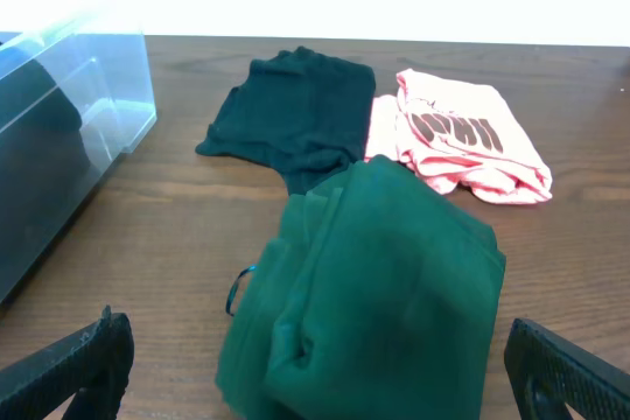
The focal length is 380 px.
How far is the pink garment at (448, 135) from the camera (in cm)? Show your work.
Physical size ≈ 15.6 cm
Opposite edges: (371, 119), (537, 155)
Size in the image = √((537 - 371)² + (155 - 119)²) = 170 px
Depth = focal length · physical size / size in the image = 380 · 15.6 / 170 = 34.9 cm
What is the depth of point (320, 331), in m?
0.163
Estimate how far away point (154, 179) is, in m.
0.332
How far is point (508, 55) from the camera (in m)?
0.547
